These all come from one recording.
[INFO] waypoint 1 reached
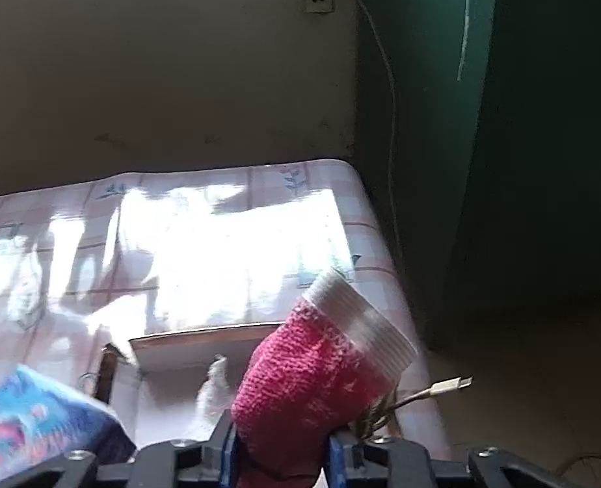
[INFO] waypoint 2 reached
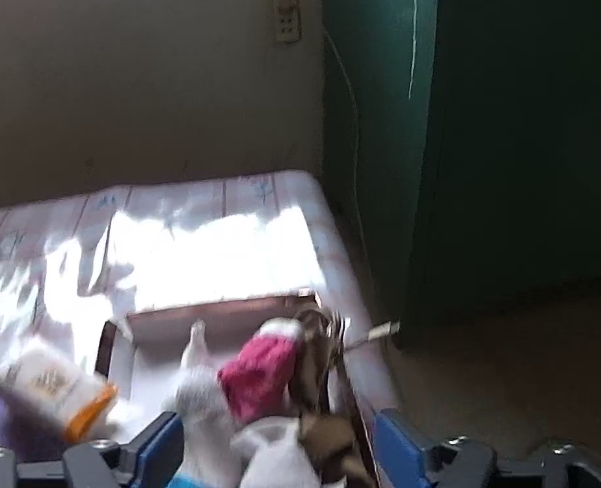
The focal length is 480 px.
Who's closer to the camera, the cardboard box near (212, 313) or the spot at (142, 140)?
The cardboard box near (212, 313)

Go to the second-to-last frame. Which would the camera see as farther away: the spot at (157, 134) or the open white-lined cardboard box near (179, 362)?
The spot at (157, 134)

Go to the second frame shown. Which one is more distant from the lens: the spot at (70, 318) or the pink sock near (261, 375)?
The spot at (70, 318)

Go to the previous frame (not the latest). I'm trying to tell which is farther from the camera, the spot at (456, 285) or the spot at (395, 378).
The spot at (456, 285)

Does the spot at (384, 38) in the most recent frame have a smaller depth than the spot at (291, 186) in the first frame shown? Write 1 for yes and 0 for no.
0

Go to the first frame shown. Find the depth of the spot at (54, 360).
Around 0.361m

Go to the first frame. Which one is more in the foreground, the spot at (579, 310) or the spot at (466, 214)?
The spot at (466, 214)

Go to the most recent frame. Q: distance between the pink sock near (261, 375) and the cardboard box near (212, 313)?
Around 0.103m

